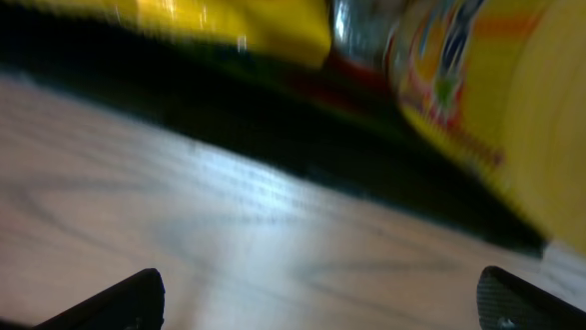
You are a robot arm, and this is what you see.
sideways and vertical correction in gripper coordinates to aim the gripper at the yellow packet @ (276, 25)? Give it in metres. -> Go 0.012 metres to the left and 0.072 metres up.
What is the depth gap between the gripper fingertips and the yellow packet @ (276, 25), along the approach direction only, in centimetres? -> 3.5 centimetres forward.
